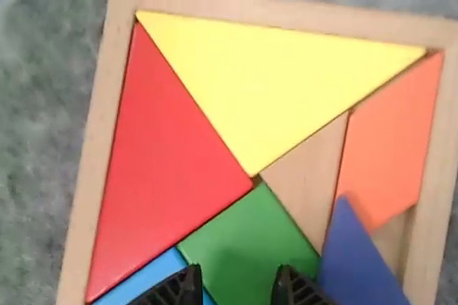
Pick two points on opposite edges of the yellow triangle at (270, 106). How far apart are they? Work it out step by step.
Actual size ≈ 4.6 cm
Edge pixels: (263, 168), (281, 29)
Apparent size = √((281 - 263)² + (168 - 29)²) = 140 px
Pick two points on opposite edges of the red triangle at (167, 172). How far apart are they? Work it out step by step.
Actual size ≈ 4.9 cm
Edge pixels: (109, 162), (250, 187)
Apparent size = √((250 - 109)² + (187 - 162)²) = 143 px
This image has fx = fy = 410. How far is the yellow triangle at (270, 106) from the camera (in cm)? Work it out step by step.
Depth = focal length · actual size / apparent size = 410 · 4.6 / 140 = 13.5 cm
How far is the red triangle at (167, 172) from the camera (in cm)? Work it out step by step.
Depth = focal length · actual size / apparent size = 410 · 4.9 / 143 = 14.0 cm
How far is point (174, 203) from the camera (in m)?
0.136
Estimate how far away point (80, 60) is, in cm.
14.9
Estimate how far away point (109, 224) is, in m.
0.139
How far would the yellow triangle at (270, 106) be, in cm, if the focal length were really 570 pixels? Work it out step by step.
Depth = focal length · actual size / apparent size = 570 · 4.6 / 140 = 18.7 cm
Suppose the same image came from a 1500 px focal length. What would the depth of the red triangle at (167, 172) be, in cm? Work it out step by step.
Depth = focal length · actual size / apparent size = 1500 · 4.9 / 143 = 51.4 cm
